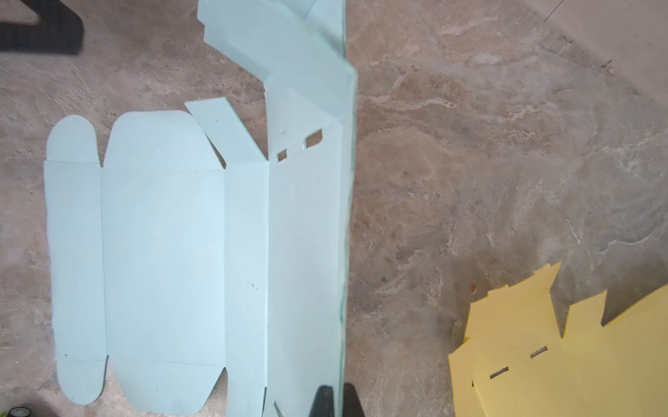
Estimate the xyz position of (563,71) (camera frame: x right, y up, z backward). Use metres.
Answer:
(0.265, 0.146, -0.351)

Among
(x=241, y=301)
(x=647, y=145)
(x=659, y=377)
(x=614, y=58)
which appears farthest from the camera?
(x=614, y=58)

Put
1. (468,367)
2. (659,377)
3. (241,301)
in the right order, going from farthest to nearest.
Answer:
1. (659,377)
2. (468,367)
3. (241,301)

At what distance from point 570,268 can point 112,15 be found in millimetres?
517

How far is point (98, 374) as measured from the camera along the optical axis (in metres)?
0.215

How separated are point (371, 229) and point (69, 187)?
0.885ft

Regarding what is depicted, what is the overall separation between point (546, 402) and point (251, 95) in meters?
0.392

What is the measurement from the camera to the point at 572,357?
0.263 meters

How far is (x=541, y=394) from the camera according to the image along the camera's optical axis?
25.1 centimetres

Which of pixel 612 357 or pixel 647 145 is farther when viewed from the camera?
pixel 647 145

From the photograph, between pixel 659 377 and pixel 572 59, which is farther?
pixel 572 59

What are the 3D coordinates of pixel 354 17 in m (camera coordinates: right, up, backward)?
(0.022, 0.193, -0.335)

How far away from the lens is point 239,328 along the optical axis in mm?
205

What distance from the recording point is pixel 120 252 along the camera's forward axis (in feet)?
0.758

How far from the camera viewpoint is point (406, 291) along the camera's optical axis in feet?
0.862

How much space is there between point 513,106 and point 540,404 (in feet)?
0.934

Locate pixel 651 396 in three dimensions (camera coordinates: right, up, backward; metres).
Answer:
(0.299, -0.165, -0.257)

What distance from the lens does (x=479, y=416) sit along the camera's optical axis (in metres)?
0.237

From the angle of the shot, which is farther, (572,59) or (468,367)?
(572,59)

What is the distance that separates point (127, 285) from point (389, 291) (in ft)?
0.736

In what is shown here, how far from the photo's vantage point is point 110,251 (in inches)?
9.13

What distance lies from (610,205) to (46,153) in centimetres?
55.8

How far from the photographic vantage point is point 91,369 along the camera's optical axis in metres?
0.215
